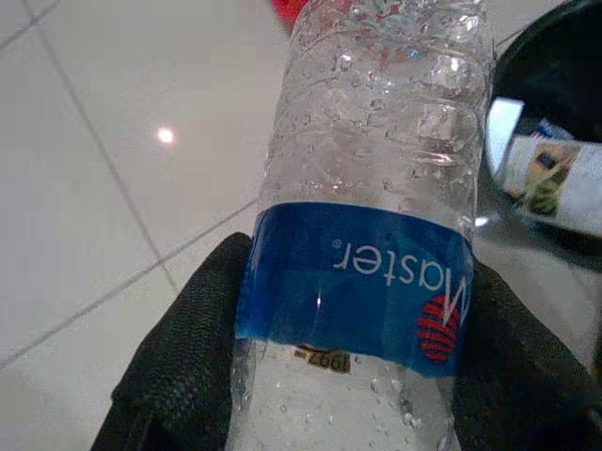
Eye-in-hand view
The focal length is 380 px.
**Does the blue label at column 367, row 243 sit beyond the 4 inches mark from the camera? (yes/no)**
No.

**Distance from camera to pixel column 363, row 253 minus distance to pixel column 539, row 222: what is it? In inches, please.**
Approx. -17 inches.

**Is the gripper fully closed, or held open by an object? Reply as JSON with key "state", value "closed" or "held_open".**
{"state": "held_open"}

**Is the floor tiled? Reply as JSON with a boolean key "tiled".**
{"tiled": true}

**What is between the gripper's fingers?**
a clear plastic bottle

